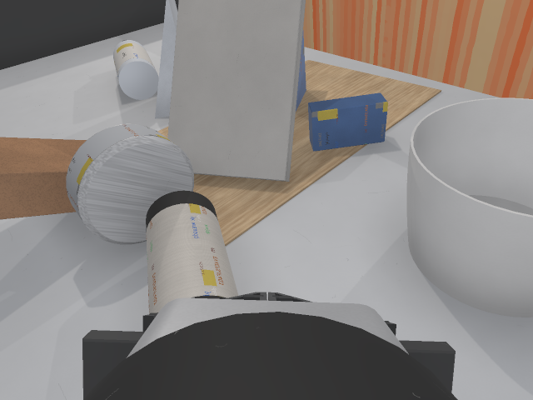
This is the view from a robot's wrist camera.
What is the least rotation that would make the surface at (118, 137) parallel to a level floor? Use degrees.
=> approximately 3°
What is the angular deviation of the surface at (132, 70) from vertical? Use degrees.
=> approximately 0°
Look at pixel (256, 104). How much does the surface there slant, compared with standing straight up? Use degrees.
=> approximately 39°
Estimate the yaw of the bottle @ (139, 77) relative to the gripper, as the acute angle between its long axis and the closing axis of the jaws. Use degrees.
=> approximately 67°
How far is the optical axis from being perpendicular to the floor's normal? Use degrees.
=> approximately 39°
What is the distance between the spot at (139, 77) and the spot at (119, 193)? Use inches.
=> approximately 12 inches
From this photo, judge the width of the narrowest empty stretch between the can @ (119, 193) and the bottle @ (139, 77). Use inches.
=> approximately 10 inches
